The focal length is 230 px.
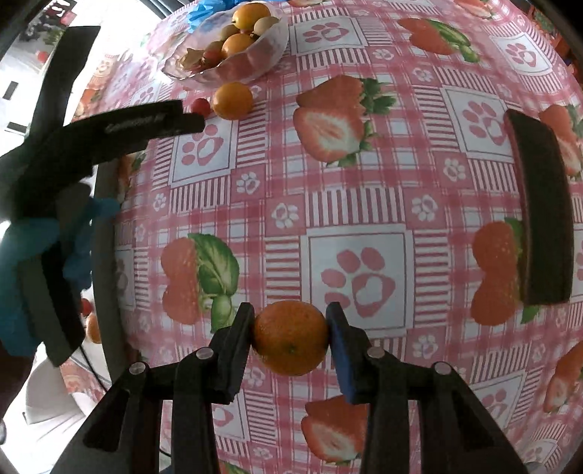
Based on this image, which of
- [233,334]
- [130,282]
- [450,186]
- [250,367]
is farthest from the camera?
[130,282]

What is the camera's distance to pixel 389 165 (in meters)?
0.163

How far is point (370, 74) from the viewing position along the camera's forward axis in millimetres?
173

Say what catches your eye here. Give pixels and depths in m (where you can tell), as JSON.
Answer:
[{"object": "pink strawberry-print table", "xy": [370, 175], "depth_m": 0.167}, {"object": "glass bowl", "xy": [272, 46]}, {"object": "dark block", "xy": [543, 209]}]

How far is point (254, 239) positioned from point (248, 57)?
0.595 feet

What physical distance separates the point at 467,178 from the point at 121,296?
0.389 meters

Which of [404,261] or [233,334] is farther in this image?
[404,261]

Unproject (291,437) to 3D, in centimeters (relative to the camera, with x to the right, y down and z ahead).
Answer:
(0.0, 19.1, 16.0)

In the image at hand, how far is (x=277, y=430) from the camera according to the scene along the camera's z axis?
164mm

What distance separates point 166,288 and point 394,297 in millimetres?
212

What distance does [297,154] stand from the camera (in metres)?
0.183

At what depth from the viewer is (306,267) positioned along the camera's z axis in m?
0.173

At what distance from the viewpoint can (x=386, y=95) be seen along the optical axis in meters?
0.168

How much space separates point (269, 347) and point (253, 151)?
0.163 m

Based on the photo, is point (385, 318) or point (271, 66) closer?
point (385, 318)

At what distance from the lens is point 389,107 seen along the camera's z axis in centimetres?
16.6

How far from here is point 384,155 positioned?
16.5cm

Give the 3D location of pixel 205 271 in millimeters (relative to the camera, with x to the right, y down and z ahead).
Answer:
(-78, 31, 197)
